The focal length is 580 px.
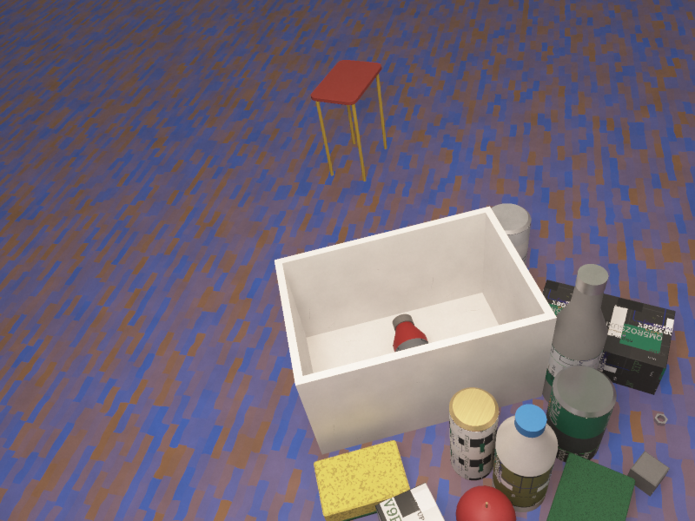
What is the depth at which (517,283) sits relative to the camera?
0.724 meters

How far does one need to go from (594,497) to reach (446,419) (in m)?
0.195

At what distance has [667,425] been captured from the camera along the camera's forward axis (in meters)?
0.720

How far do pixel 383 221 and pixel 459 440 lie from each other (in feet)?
1.605

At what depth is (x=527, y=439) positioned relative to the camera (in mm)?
581

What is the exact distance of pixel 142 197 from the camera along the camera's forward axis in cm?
120.1

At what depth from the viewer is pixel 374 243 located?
0.778m

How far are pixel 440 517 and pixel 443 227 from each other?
36.1 cm

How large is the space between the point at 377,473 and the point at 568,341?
27.2 cm

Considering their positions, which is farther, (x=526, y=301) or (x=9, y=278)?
(x=9, y=278)

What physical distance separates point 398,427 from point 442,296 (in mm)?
226

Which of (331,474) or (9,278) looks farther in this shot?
(9,278)

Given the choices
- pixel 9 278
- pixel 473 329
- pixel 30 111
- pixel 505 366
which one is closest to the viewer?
pixel 505 366

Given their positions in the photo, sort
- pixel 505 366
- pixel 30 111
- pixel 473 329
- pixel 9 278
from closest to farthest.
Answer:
1. pixel 505 366
2. pixel 473 329
3. pixel 9 278
4. pixel 30 111

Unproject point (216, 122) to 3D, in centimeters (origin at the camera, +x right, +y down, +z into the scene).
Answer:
(-30.7, -32.3, 136.2)

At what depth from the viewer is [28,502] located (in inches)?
30.26

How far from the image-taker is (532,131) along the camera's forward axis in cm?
116.8

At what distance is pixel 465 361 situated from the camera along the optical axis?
2.206 ft

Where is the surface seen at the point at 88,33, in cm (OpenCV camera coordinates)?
(-82.5, -72.3, 184.6)

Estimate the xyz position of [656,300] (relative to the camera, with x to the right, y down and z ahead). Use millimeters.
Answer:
(452, 58, 849)

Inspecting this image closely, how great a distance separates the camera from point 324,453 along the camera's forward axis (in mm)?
756

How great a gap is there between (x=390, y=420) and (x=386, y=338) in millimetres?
159
